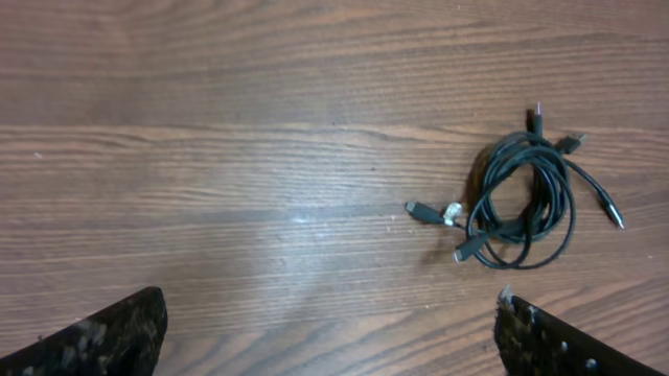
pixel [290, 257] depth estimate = 26.9 cm
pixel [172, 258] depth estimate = 25.0 cm
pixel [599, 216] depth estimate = 34.5 cm
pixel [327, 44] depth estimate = 31.3 cm
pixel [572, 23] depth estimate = 39.1 cm
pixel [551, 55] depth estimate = 37.3 cm
